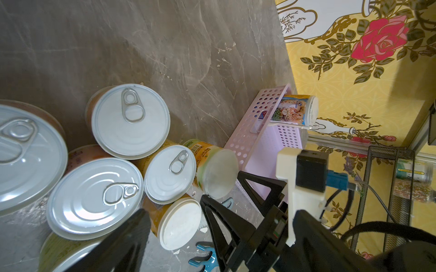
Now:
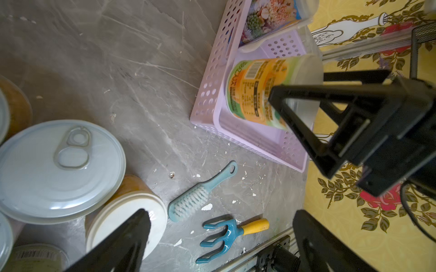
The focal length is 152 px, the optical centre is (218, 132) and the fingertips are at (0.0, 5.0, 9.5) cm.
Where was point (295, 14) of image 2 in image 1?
[302, 121]
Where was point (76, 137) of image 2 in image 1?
[182, 156]
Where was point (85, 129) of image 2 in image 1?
[186, 153]
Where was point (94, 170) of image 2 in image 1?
[181, 176]
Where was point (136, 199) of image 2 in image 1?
[191, 203]
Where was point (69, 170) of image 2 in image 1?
[172, 174]
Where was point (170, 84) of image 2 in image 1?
[215, 130]
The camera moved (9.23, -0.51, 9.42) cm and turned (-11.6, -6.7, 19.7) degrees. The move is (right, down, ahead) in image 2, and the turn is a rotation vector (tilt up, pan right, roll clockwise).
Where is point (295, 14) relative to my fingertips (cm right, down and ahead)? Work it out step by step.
In image 1: (302, 121)
Lens distortion: small, but non-square pixels can throw off triangulation
Estimated depth ~ 21.1 cm
Right of the camera ~ 10.6 cm
Down from the camera ~ -15.3 cm
Offset = (right, down, depth) - fingertips = (10.6, -15.3, 21.1) - (0.0, 5.0, 9.5) = (10.6, -20.3, 11.6) cm
If I closed now, would that point be between the fingertips? no
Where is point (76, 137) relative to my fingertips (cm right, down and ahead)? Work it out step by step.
In image 1: (182, 156)
Lens distortion: small
With the camera's turn undone = (182, 156) rotated by (11.6, 6.7, -19.7) degrees = (205, 133)
Disparity in x = 205 - 76 = 129 px
Pixels from centre = 205 - 218 = -13 px
Depth = (focal length * move right - pixels from centre * move ahead) / disparity = (152 * 9.23 - (-13) * 9.42) / 129 = (1402.96 - (-122.46)) / 129 = 1525.42 / 129 = 11.8 cm
Right of the camera = (x - centre x) * depth / focal length = (76 - 218) * 11.8 / 152 = -11.0 cm
Down from the camera = (y - centre y) * depth / focal length = (137 - 132) * 11.8 / 152 = 0.4 cm
Offset = (right, down, depth) - fingertips = (-11.0, 0.4, 11.8) - (0.0, 5.0, 9.5) = (-11.0, -4.6, 2.3) cm
If I closed now, would that point be between the fingertips? no
